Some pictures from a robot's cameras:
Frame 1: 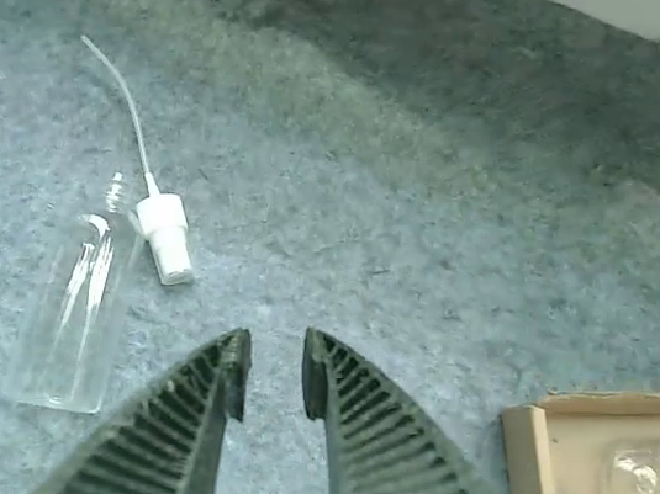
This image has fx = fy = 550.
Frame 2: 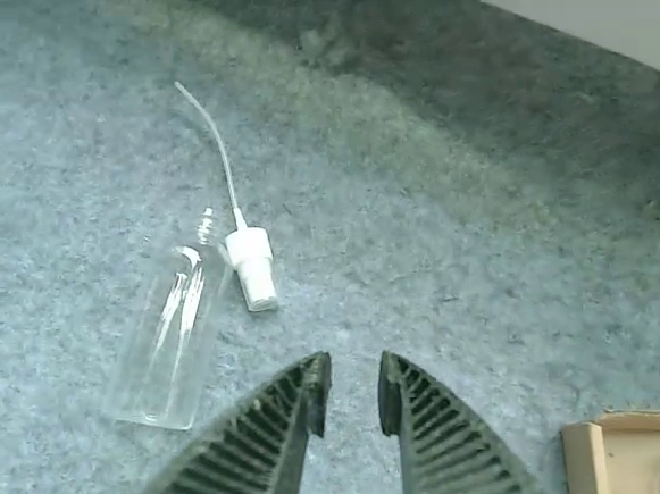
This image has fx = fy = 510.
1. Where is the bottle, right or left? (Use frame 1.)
left
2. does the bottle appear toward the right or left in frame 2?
left
